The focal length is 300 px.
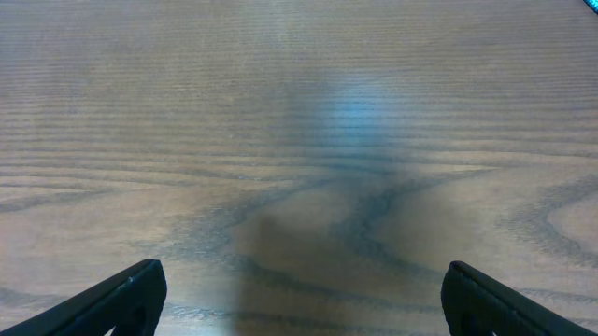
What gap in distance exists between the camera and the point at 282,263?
0.580 feet

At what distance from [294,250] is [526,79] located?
0.687ft

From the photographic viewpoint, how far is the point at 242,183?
196mm

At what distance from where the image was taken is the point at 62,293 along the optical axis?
0.567 ft

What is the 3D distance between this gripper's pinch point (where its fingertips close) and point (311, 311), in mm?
85

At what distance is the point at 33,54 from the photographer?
0.242 m

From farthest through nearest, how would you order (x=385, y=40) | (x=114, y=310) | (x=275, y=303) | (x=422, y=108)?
1. (x=385, y=40)
2. (x=422, y=108)
3. (x=275, y=303)
4. (x=114, y=310)

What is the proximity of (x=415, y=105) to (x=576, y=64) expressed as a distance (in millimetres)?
131

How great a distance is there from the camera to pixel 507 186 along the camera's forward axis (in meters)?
0.191

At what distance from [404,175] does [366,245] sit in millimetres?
52

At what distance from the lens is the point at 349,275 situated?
17.3cm

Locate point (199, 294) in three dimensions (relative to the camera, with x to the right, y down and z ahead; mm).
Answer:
(-58, 71, 171)

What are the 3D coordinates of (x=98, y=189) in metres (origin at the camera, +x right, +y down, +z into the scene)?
(-0.133, 0.014, 0.197)

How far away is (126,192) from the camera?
19.5 cm

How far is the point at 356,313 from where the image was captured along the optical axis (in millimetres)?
166

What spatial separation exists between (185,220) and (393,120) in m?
0.153

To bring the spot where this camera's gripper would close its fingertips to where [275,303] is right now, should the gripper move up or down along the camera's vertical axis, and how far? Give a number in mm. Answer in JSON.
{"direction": "down", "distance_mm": 42}

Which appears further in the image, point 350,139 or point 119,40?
point 119,40

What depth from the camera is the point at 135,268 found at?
84 mm

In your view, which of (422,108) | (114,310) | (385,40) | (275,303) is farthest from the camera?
(385,40)

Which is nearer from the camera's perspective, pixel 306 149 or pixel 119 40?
pixel 306 149

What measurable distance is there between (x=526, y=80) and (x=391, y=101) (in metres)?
0.103

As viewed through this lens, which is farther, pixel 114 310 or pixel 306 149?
pixel 306 149

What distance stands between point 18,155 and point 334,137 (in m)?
0.219

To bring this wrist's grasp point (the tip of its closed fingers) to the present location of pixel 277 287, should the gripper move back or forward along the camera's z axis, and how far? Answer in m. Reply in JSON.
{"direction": "forward", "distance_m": 0.077}

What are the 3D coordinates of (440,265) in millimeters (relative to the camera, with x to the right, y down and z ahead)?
(80, 56, 174)

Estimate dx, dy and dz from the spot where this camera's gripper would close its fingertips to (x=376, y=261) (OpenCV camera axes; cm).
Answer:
(4.4, 2.0, 8.1)
